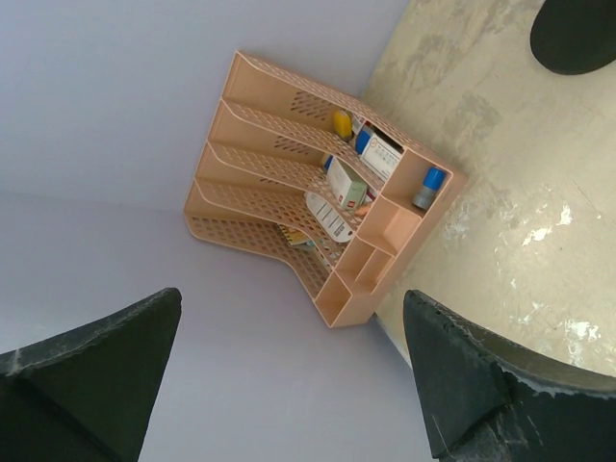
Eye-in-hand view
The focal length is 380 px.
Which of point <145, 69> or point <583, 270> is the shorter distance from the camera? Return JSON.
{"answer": "point <583, 270>"}
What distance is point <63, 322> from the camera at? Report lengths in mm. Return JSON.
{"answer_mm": 461}
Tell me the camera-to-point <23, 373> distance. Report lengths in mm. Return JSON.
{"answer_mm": 67}
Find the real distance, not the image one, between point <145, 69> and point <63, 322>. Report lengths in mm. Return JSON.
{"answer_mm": 385}
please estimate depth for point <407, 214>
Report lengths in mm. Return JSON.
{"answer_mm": 623}
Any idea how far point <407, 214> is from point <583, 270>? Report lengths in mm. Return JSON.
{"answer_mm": 257}
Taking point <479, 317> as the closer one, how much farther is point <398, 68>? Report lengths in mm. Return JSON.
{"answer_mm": 147}
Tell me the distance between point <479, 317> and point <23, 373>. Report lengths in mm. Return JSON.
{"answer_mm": 568}
